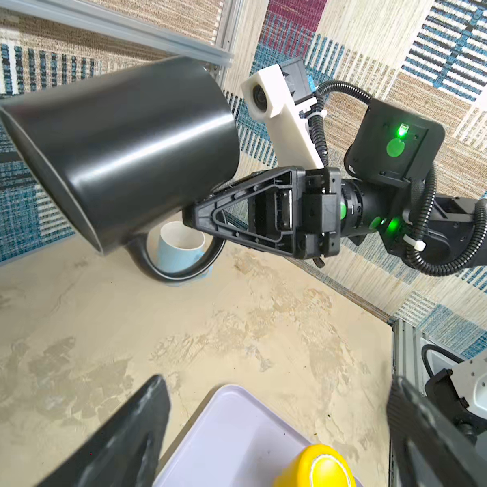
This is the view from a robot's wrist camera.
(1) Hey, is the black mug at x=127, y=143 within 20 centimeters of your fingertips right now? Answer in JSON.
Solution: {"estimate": true}
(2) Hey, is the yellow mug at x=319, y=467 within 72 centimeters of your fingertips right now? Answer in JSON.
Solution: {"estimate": true}
